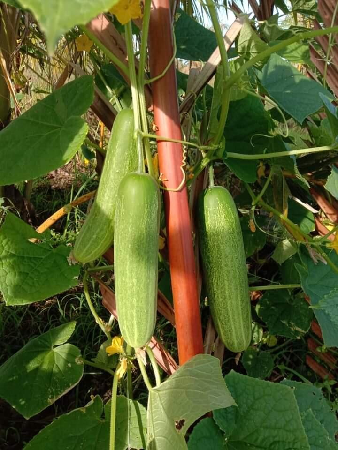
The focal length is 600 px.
The estimate for the length of the green stem at 134,95 is 17.6 cm.
For the cucumber at 136,257, the width is 5.1 cm.
The real-world width of the green stem at 134,95 is close to 0.7 cm.
Along the camera's viewing axis, the green leaf at 291,88 is 82.2 cm out.
